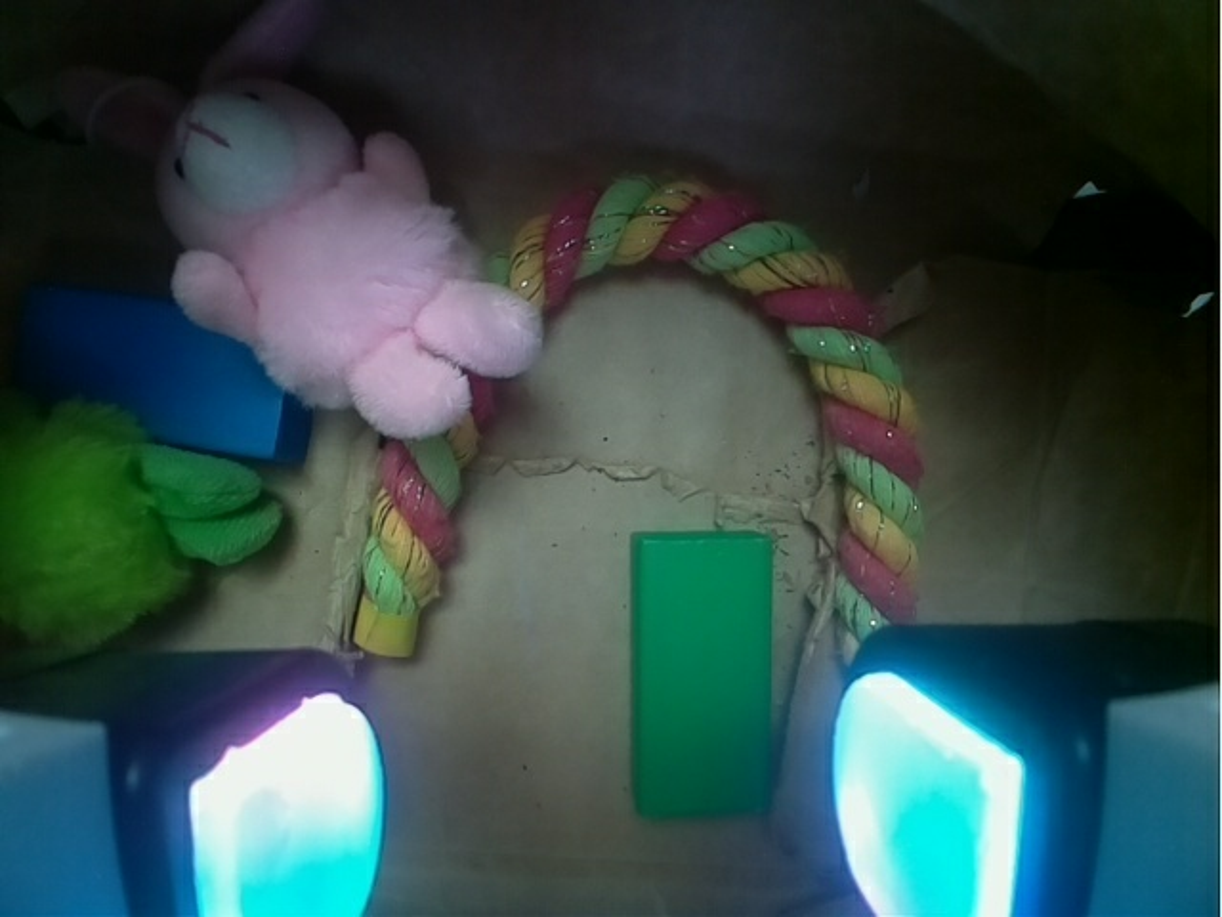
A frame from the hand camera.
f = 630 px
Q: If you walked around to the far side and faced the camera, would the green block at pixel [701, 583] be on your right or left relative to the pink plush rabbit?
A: left
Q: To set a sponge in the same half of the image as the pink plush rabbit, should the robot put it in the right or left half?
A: left
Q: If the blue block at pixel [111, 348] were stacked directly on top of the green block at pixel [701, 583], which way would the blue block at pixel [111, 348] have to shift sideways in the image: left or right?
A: right
